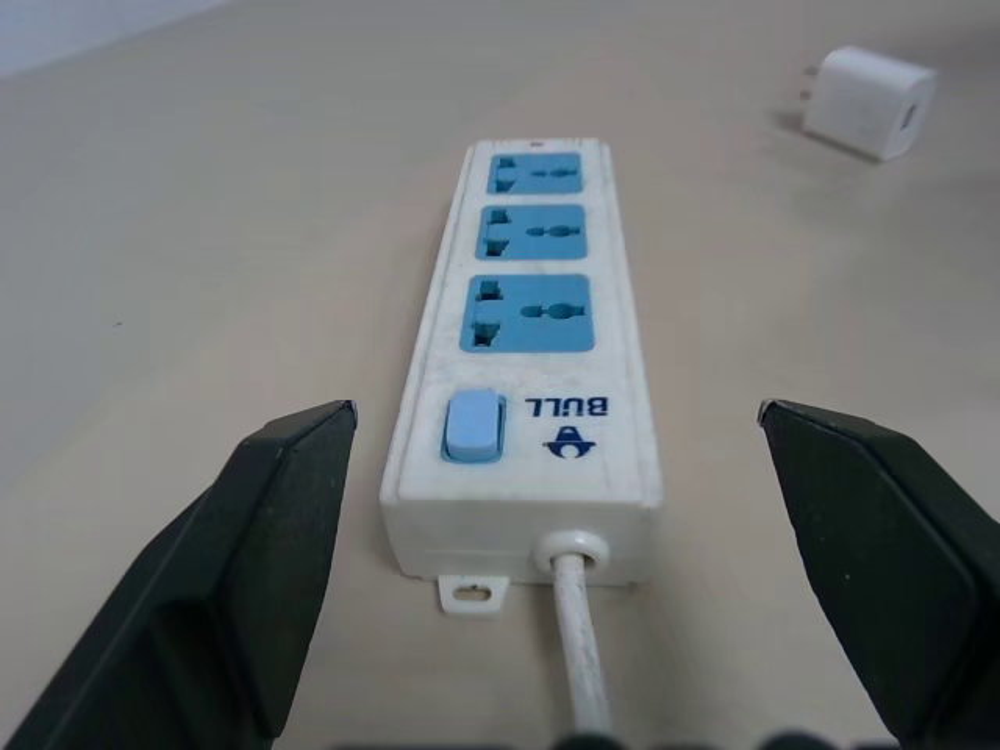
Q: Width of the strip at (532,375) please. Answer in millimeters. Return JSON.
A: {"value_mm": 55}
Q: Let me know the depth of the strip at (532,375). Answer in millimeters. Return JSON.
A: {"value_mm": 142}
